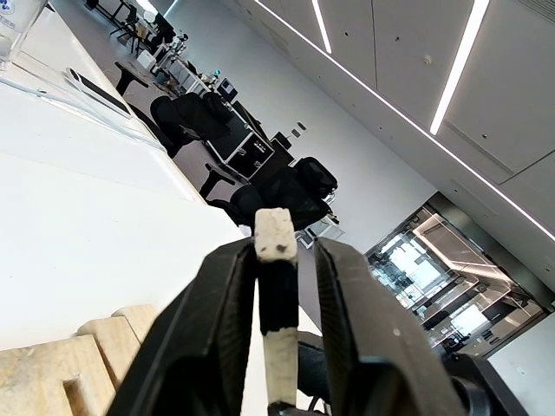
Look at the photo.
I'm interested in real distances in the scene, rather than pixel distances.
How far do you reckon point <91, 340> is from point <33, 69>? Tell me briefly. I get 65 cm.
is point <91, 340> further away than 30 cm from cam nope
From this vantage point, how far off is point <454, 374>? Tell me briefly. Maybe 17 cm.
Let me know the depth of point <44, 302>. Tell me briefly. Depth: 24 cm.
Of the two, point <33, 69> and point <12, 48>, which is closest to the camera? Tell me briefly. I'd say point <12, 48>.
Need depth of point <90, 288> from the camera. Tell me briefly. Roughly 29 cm.
What's the range from the camera to point <55, 354>? Tell me briefly. About 20 cm from the camera.
